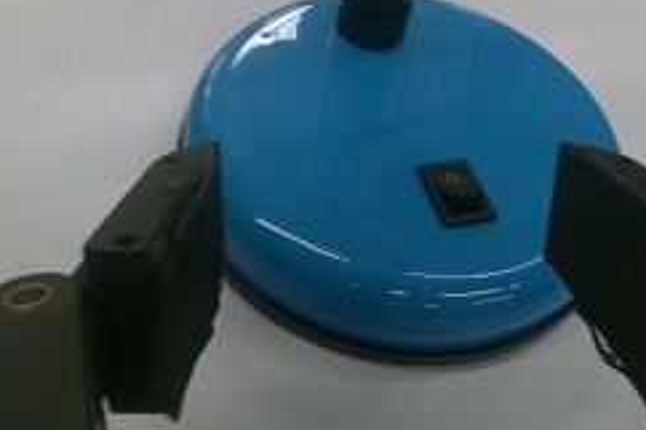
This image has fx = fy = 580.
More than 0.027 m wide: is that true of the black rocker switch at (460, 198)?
No.
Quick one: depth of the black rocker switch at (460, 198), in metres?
0.15 m.
